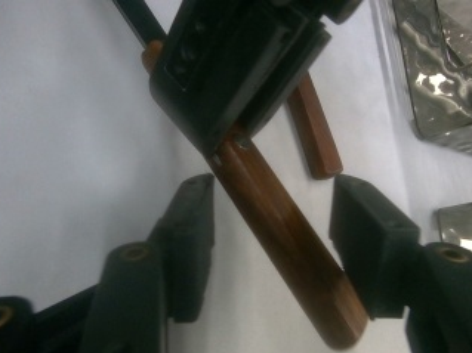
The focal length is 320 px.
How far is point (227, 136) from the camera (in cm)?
8.8
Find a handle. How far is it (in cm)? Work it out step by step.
Location: (317, 142)
Edges: (297, 133), (326, 123)
Apparent size = √((326 - 297)² + (133 - 123)²) = 31 px
True size ≈ 1.6 cm
Depth = focal length · true size / apparent size = 320 · 1.6 / 31 = 16.5 cm
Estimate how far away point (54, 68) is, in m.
0.107
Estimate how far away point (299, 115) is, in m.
0.159
